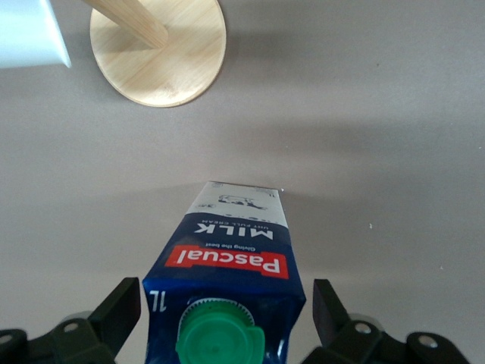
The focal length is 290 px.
Tell me the gap between the fingertips and the green cap located at x=220, y=340. In millimetres, please. Reply in plain English. Answer: 50 mm in a straight line.
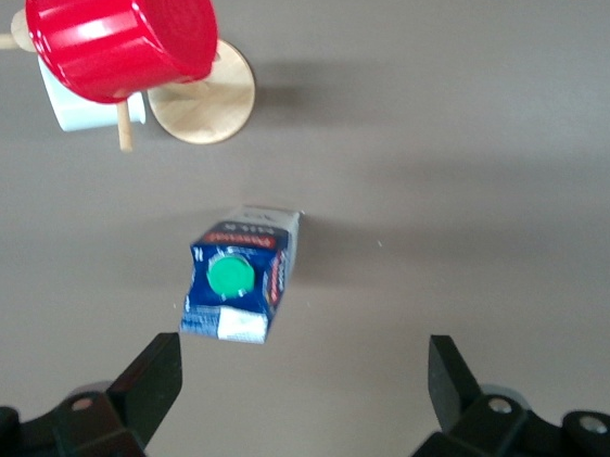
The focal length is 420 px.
Tell me the gap between the fingertips and the milk located at x=241, y=275. In millimetres, please. Reply in plain English. Answer: 173 mm in a straight line.
